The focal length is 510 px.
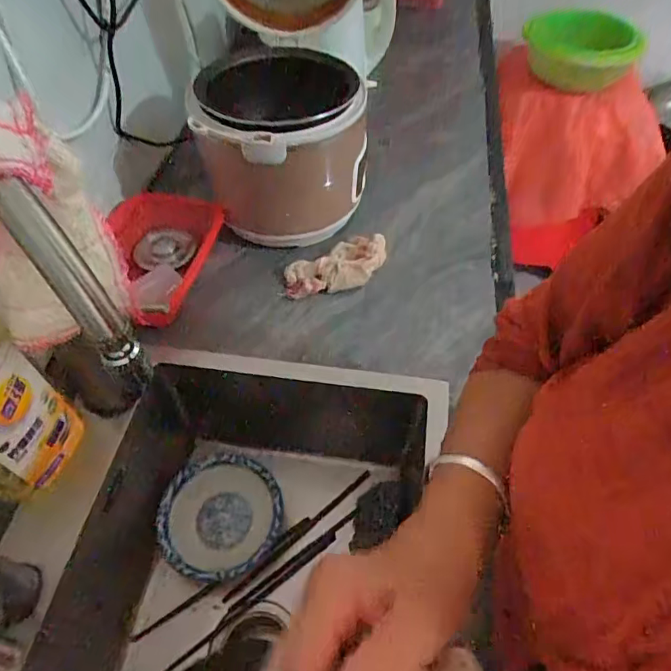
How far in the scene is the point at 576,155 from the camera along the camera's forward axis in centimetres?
111.8

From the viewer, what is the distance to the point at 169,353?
61.9cm

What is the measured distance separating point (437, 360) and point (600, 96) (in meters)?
0.74

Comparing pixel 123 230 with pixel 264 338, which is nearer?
pixel 264 338

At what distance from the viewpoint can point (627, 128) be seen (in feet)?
3.70

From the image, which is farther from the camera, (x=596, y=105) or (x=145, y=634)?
(x=596, y=105)

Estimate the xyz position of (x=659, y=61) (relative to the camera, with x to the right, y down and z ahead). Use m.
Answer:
(0.657, -0.556, 1.031)

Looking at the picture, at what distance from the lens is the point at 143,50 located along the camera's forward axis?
752mm

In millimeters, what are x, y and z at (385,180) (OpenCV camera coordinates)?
(96, -298, 976)

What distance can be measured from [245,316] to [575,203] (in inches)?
37.32

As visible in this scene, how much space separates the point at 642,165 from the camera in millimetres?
1244

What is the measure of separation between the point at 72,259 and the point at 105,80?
0.46 meters

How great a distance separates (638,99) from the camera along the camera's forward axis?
3.541ft

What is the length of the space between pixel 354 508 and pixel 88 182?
0.60m

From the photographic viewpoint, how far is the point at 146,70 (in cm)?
79.0

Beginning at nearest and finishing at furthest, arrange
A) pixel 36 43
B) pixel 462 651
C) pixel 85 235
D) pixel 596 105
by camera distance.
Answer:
pixel 462 651
pixel 85 235
pixel 36 43
pixel 596 105

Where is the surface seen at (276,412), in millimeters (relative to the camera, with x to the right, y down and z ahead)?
(-77, 101, 664)

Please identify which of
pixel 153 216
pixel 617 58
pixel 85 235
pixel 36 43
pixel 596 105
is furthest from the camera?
pixel 596 105

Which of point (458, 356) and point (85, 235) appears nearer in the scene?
point (85, 235)

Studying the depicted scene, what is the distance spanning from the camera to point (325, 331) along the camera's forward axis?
26.00 inches

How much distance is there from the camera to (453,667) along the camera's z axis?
0.775 ft

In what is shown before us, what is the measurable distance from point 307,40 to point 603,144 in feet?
2.65

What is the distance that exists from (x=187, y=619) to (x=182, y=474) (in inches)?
6.78
